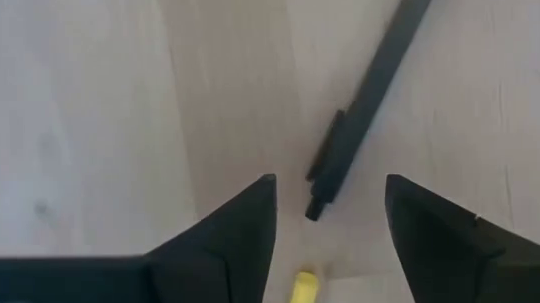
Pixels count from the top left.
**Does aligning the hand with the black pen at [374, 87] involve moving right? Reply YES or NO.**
YES

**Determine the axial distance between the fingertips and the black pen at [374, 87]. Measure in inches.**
1.0 in.

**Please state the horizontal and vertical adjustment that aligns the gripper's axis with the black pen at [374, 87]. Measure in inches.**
Right: 0.6 in, up: 1.2 in.

